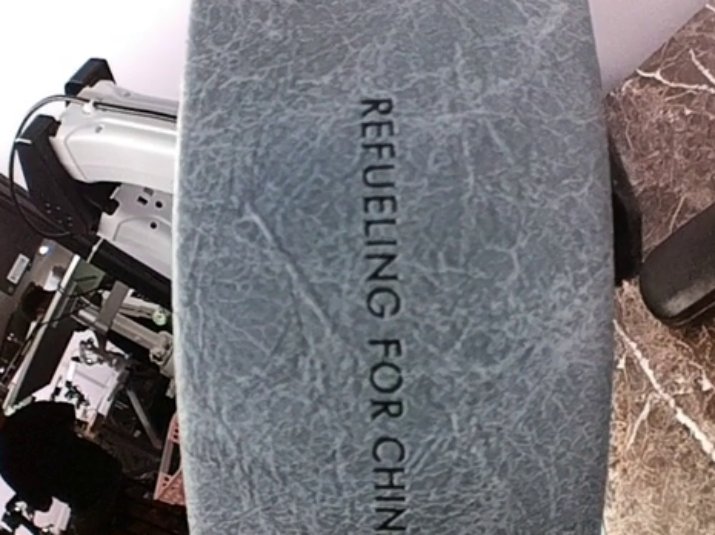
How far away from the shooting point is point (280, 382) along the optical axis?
7.1 centimetres

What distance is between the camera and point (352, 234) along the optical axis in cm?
7.2

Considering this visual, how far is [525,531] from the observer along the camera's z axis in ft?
0.220

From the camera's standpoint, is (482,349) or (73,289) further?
(73,289)

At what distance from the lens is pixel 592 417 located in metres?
0.068

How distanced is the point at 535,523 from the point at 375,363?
3.4cm

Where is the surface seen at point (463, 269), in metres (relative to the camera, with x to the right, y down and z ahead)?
(0.014, 0.000, 0.070)

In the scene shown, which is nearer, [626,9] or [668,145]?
[668,145]

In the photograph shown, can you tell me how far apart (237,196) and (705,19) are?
0.595 metres

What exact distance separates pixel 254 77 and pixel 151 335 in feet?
4.227

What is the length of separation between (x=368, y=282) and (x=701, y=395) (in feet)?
0.961

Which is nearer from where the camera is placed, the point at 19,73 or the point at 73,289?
the point at 19,73

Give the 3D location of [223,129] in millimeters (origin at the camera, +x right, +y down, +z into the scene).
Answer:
(-20, -20, 74)

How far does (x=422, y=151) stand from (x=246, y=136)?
0.025 m

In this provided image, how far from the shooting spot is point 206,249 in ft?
0.240

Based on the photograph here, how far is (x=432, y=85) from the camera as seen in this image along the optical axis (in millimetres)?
72

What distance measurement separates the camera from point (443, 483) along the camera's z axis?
0.068 metres

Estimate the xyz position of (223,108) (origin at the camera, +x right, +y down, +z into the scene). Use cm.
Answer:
(-2.0, -2.4, 7.4)

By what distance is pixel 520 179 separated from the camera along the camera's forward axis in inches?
2.78

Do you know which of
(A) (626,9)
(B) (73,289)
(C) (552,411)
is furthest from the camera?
(B) (73,289)

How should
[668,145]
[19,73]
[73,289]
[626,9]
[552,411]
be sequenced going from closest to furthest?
[552,411], [668,145], [626,9], [19,73], [73,289]

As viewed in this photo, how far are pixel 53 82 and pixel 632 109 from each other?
677 millimetres

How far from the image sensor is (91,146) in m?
0.320
